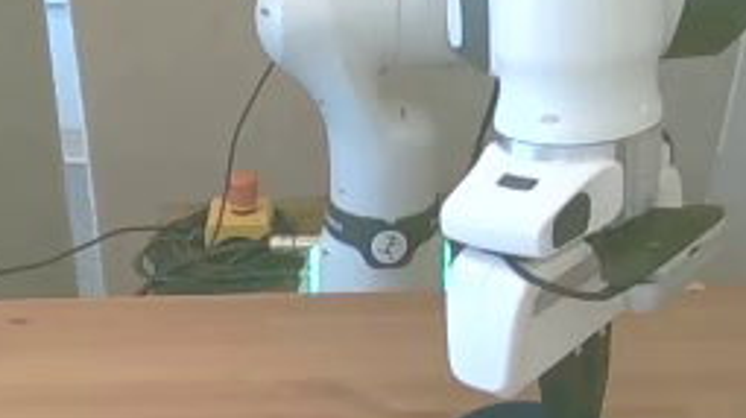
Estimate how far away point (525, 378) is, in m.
0.609
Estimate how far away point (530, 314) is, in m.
0.597
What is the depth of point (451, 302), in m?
0.601
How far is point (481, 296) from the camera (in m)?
0.587
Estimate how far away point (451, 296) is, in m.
0.600
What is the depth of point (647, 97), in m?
0.578
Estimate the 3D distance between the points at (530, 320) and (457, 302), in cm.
3.9
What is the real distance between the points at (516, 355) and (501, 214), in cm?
7.3
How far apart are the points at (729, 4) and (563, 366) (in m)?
0.214
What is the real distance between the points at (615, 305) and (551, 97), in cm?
14.8
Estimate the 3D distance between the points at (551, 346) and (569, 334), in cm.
1.8
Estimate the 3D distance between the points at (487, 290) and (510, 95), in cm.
10.1
